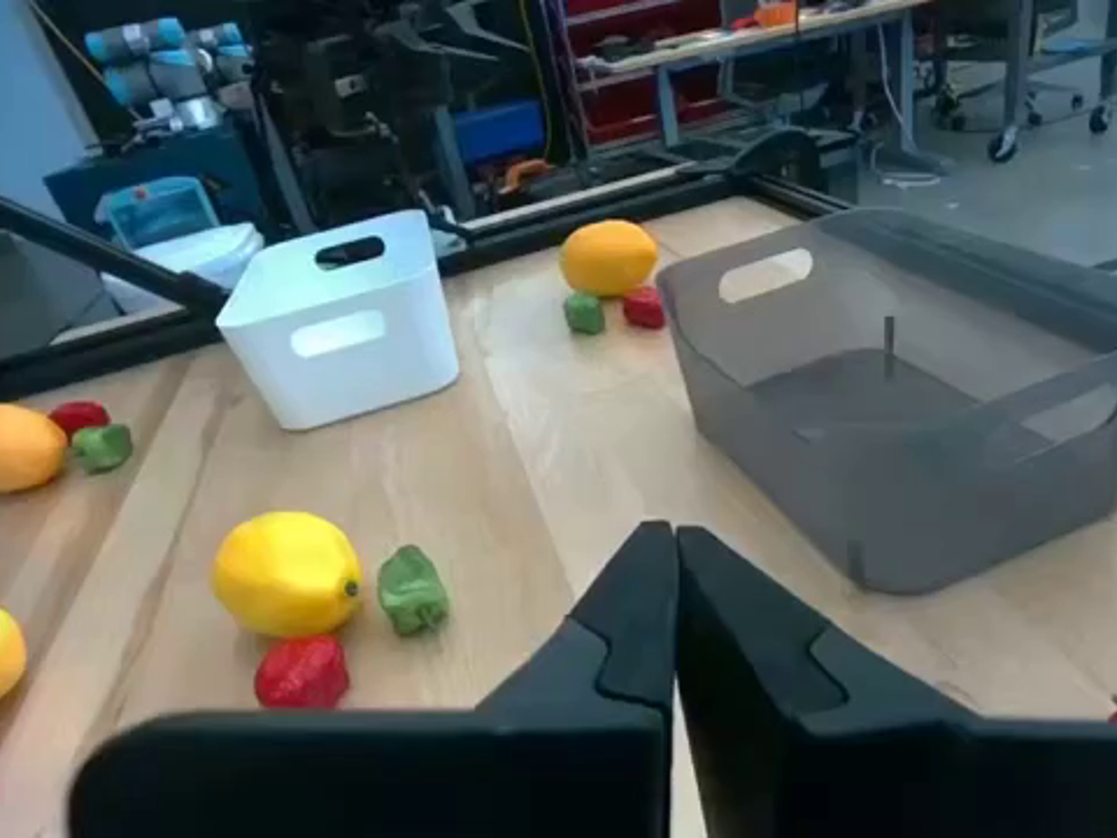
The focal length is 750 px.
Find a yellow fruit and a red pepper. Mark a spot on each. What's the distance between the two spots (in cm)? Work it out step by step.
Yellow fruit: at (287, 573), depth ≈ 29.9 cm
Red pepper: at (303, 678), depth ≈ 27.3 cm
Gap across the image ≈ 3.7 cm
Depth gap = 29.9 - 27.3 = 2.6 cm
Straight-line distance = √(gap across the image² + depth gap²) = √(3.7² + 2.6²) = 4.5 cm
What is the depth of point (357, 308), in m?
0.46
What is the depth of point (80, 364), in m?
0.67
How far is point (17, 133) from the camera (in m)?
3.73
